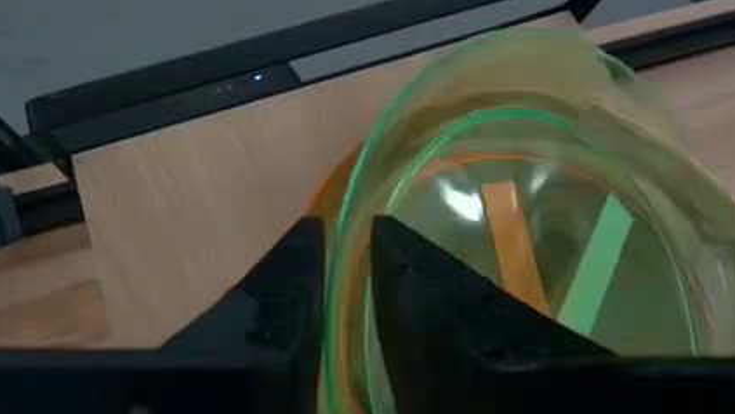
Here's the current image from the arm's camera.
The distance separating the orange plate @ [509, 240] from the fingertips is 4 in.
